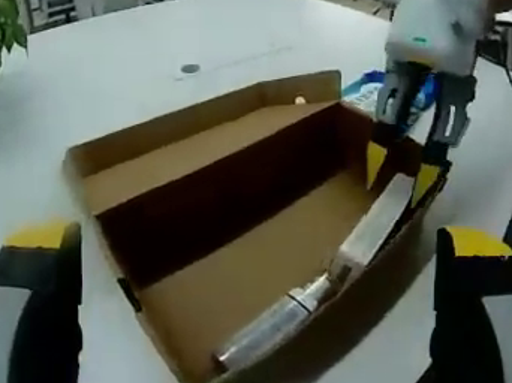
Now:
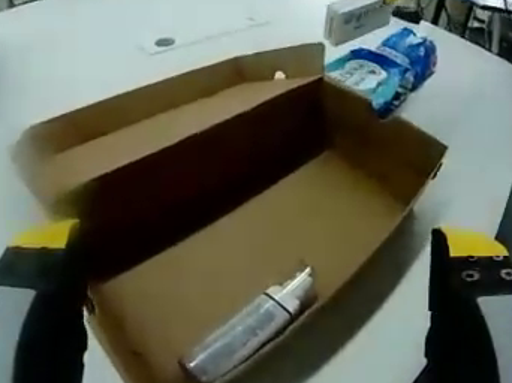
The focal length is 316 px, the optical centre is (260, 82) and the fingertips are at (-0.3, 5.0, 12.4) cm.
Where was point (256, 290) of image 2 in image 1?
[280, 292]
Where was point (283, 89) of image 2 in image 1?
[304, 113]
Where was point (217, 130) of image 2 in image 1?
[245, 152]
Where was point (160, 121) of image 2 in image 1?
[192, 144]
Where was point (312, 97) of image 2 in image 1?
[330, 121]
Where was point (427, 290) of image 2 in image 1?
[432, 290]
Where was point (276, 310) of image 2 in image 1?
[298, 309]
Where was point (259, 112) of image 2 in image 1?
[282, 136]
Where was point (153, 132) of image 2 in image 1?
[187, 153]
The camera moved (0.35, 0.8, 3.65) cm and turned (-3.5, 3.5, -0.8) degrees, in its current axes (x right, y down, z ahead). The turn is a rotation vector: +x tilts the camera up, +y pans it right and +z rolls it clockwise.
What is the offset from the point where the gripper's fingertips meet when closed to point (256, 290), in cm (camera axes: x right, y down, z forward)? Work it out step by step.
In image 1: (280, 292)
Lens distortion: too large to triangulate
Estimated depth ≈ 21.1 cm
Right of the camera ≈ -0.3 cm
Down from the camera ≈ 16.5 cm
Offset = (right, down, depth) − fingertips = (-0.3, 16.5, 21.1) − (-0.3, 5.0, 12.4) = (0.0, 11.5, 8.7) cm
Is that point where the fingertips would close? no
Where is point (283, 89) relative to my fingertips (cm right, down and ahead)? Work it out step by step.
In image 1: (304, 113)
Lens distortion: small
With the camera's turn undone = (304, 113) rotated by (3.5, -3.5, 0.8) degrees = (284, 94)
Disparity in y = 94 − 89 = 5 px, too small to triangulate
Estimated depth ≈ 31.6 cm
Right of the camera = (x − centre x) × depth ÷ focal length = (283 − 260) × 31.6 ÷ 316 = 2.3 cm
Down from the camera = (y − centre y) × depth ÷ focal length = (89 − 82) × 31.6 ÷ 316 = 0.7 cm
Offset = (right, down, depth) − fingertips = (2.3, 0.7, 31.6) − (-0.3, 5.0, 12.4) = (2.6, -4.3, 19.2) cm
Is that point where the fingertips would close? no
